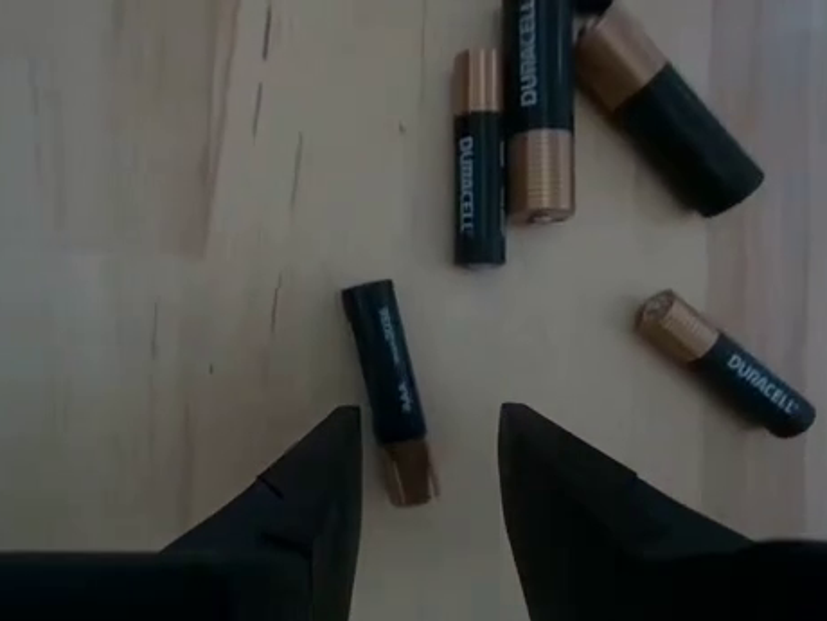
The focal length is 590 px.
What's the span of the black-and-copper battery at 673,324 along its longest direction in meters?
0.044
